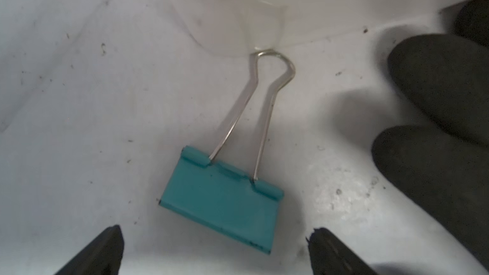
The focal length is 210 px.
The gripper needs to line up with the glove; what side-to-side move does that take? The lateral shift required before the jaws line up with the glove is 0.074 metres right.
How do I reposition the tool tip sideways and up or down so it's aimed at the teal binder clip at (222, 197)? To line the gripper up with the teal binder clip, it should move 0.001 metres right and 0.015 metres up.
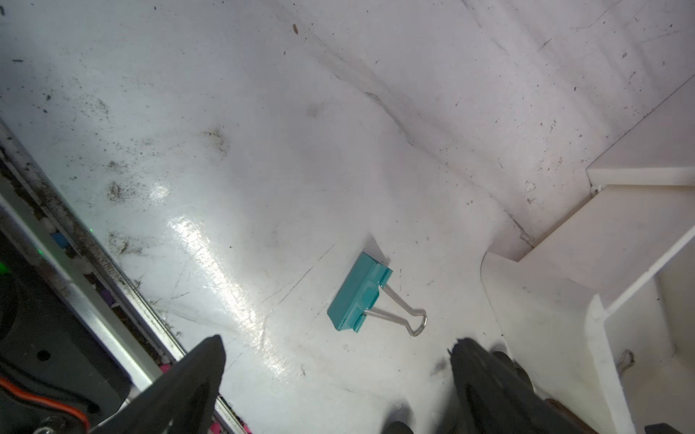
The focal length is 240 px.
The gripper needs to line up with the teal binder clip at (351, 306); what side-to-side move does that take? The lateral shift required before the jaws line up with the teal binder clip is 0.006 metres right.
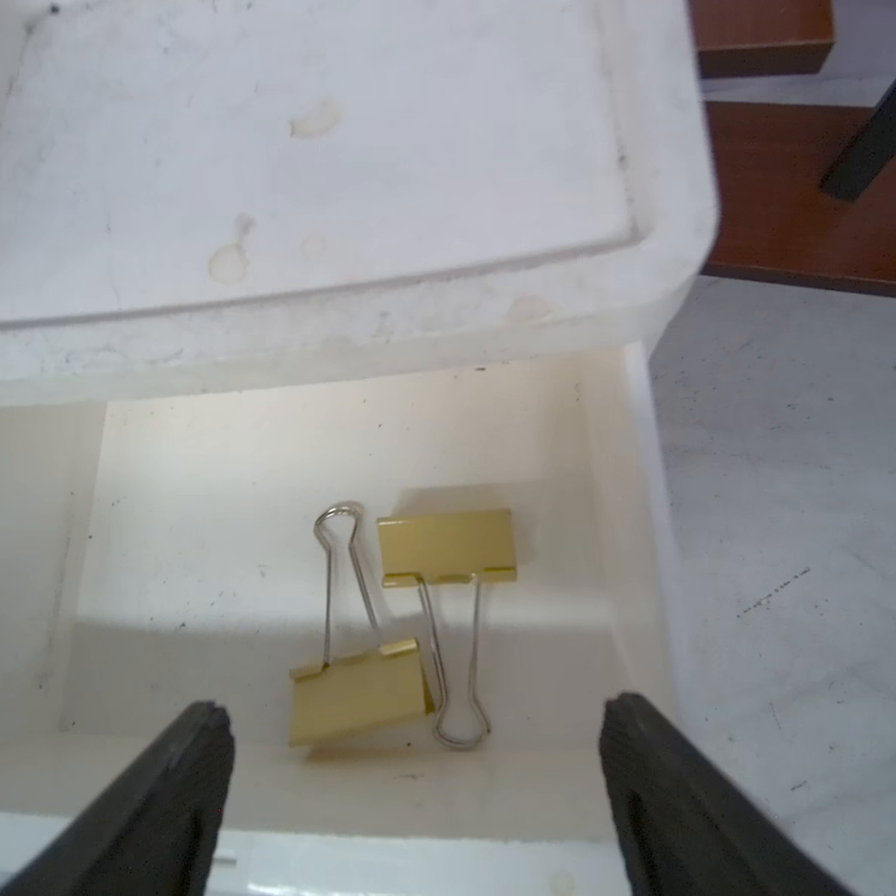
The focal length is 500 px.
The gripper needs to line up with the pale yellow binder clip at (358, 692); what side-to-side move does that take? The lateral shift required before the jaws line up with the pale yellow binder clip at (358, 692) is 0.020 metres left.
